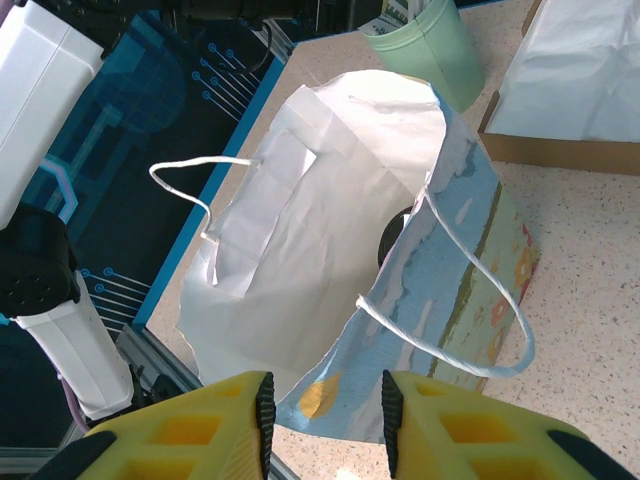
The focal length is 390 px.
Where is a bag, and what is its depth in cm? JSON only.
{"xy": [350, 149], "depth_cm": 34.0}
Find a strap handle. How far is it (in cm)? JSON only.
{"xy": [494, 372], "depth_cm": 16.4}
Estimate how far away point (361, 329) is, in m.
0.200
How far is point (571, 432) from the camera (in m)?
0.062
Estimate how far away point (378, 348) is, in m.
0.228
